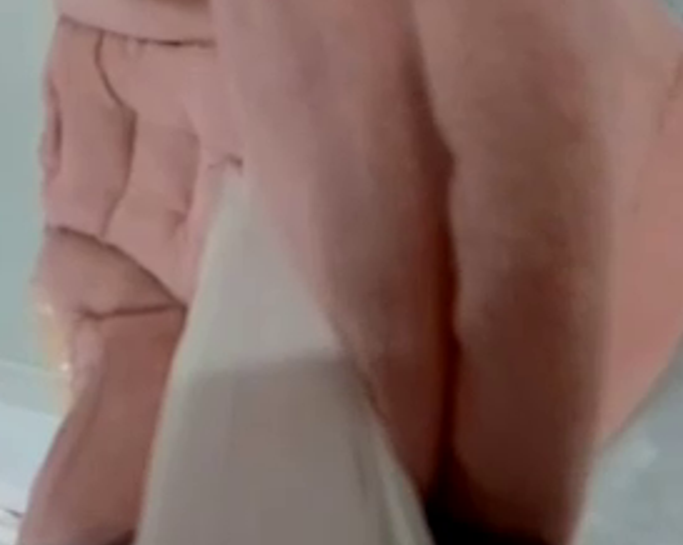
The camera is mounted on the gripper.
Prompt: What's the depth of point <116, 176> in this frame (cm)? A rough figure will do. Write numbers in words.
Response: fifty-three centimetres

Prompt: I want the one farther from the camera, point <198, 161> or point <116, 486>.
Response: point <198, 161>

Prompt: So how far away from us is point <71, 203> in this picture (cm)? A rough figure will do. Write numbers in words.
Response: fifty-four centimetres

